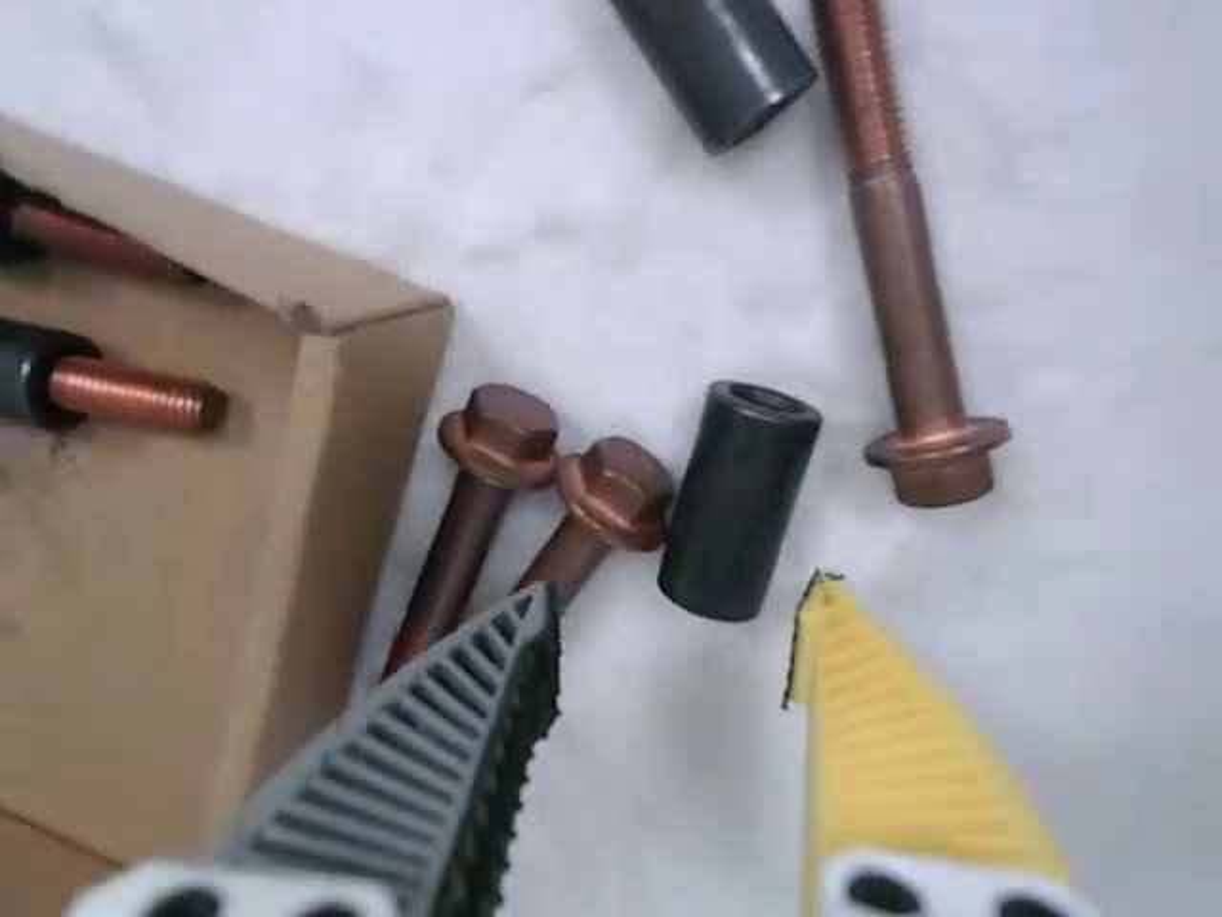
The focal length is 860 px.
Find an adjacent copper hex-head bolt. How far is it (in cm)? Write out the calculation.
Position in the image: (617, 488)
Endpoints: (581, 586), (633, 443)
Apparent size = √((633 - 581)² + (586 - 443)²) = 152 px
Physical size ≈ 2.9 cm
Distance = focal length · physical size / apparent size = 860 · 2.9 / 152 = 16.4 cm
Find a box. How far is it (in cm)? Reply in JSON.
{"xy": [188, 581], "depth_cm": 18.6}
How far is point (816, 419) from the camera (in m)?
0.141
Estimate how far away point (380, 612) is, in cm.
18.5
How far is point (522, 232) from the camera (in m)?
0.153
